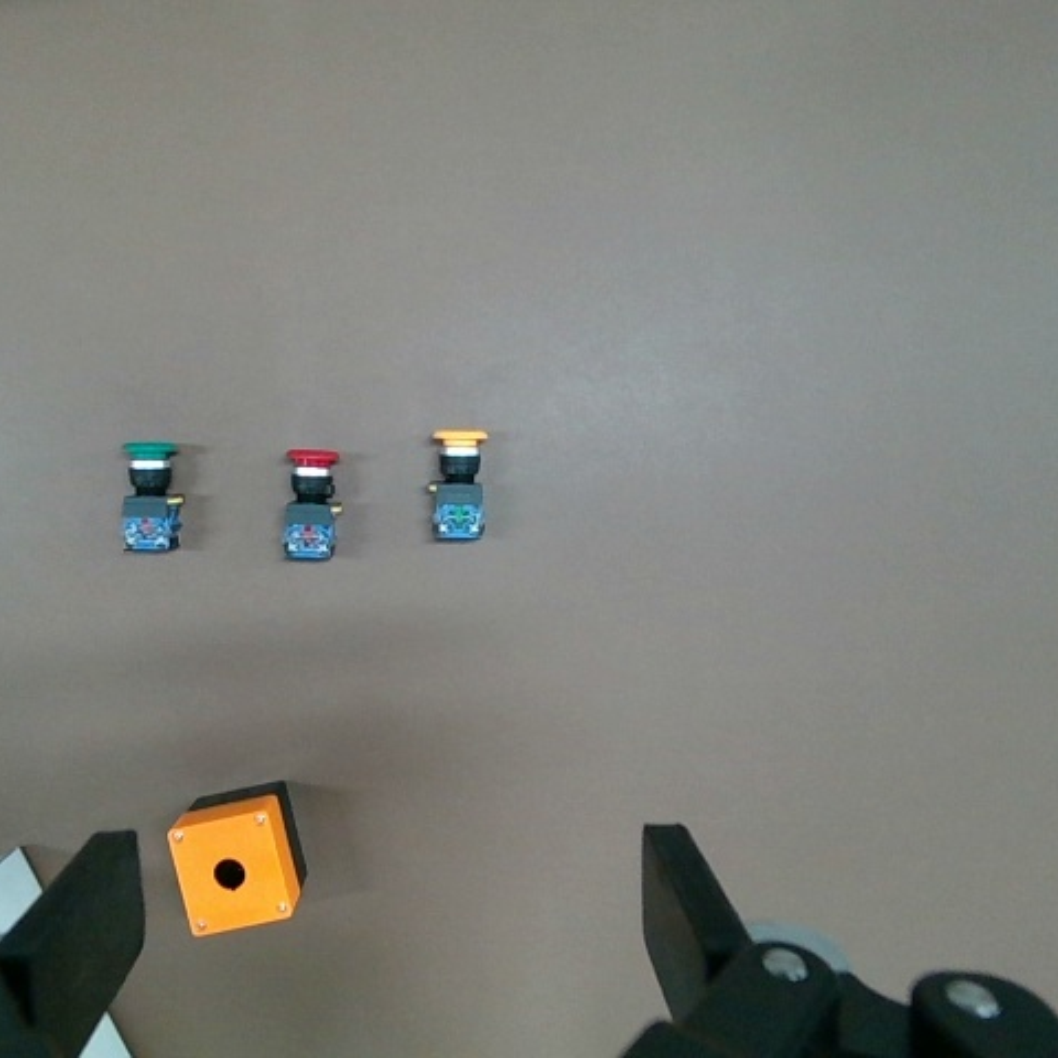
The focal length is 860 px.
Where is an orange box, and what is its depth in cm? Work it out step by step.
Position in the image: (234, 847)
Opposite edges: (224, 795), (252, 924)
Apparent size = √((252 - 224)² + (924 - 795)²) = 132 px
True size ≈ 9.1 cm
Distance from the camera = focal length × true size / apparent size = 860 × 9.1 / 132 = 59.3 cm
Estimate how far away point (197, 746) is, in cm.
64.4
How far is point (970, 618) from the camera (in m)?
0.630
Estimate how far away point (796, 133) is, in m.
0.608
